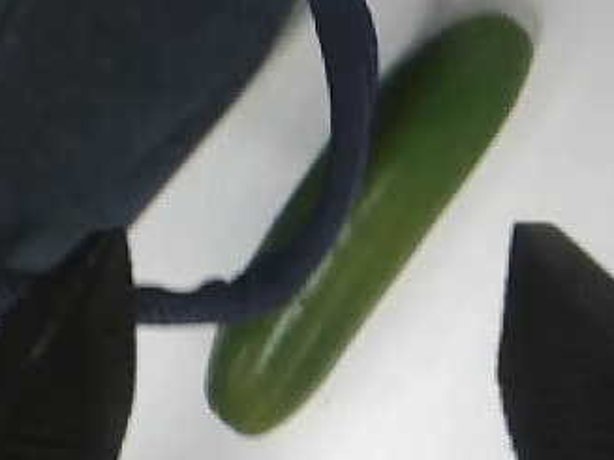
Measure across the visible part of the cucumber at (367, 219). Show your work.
Physical span ≈ 17.1 cm
Opposite edges: (232, 426), (503, 13)
Apparent span = √((503 − 232)² + (426 − 13)²) = 494 px
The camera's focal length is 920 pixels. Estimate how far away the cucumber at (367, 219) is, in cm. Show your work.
Distance from the camera = focal length × physical span ÷ apparent span = 920 × 17.1 ÷ 494 = 31.8 cm
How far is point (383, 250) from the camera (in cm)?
31.5
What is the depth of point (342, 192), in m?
0.230
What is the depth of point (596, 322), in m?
0.092
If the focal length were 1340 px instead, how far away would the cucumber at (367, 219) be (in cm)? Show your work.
Distance from the camera = focal length × physical span ÷ apparent span = 1340 × 17.1 ÷ 494 = 46.4 cm
